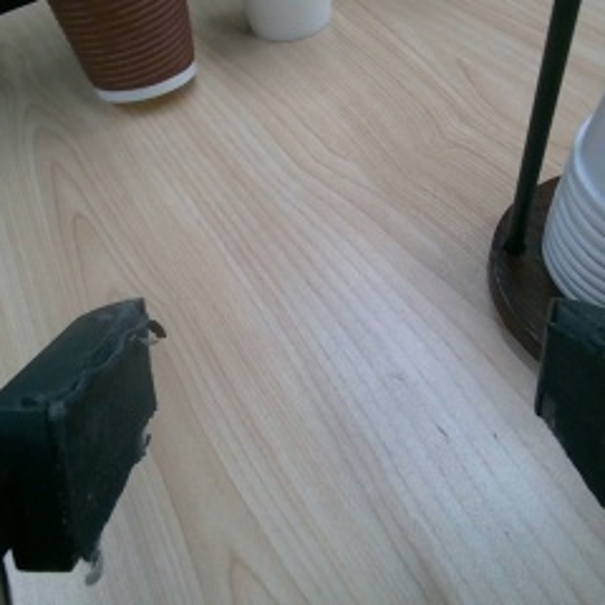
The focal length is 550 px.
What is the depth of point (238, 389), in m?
0.206
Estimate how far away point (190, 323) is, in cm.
22.7
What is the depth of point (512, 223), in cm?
20.0
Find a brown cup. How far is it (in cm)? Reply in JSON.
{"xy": [129, 34], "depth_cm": 27.8}
